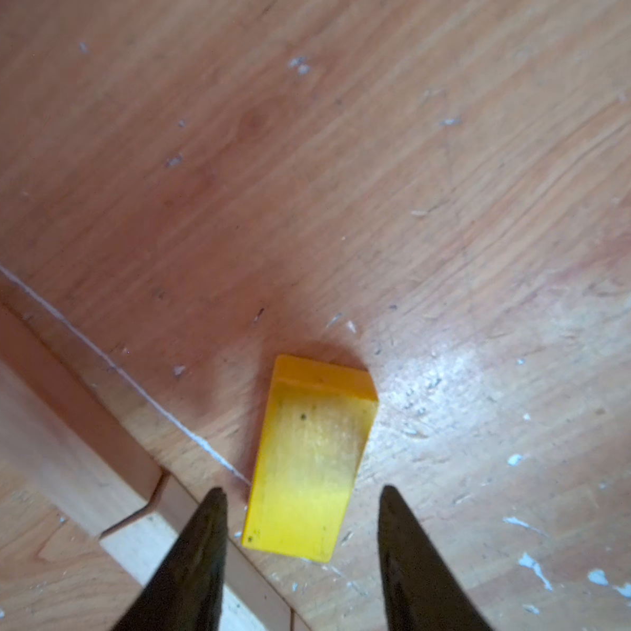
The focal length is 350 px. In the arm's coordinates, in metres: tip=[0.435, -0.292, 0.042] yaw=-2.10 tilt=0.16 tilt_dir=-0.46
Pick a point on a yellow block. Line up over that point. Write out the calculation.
Yellow block: pixel (311, 459)
Going straight down, the gripper lands at: (302, 483)
Error right in the picture ~ 0.003 m
Error up in the picture ~ 0.007 m
Picture right, in the arm's axes = (cos(yaw), sin(yaw)) = (cos(-2.10), sin(-2.10)) = (-0.505, -0.863)
Picture up, in the arm's axes = (-sin(yaw), cos(yaw)) = (0.863, -0.505)
Move = error right * picture right + error up * picture up = 0.003 * (-0.505, -0.863) + 0.007 * (0.863, -0.505) = (0.005, -0.006) m
Target = tip + move = (0.435, -0.292) + (0.005, -0.006) = (0.440, -0.298) m
Length of the move = sqrt(0.005**2 + (-0.006)**2) = 0.008 m
Lined up before moving (within 0.02 m)? 0.008 < 0.02, so yes
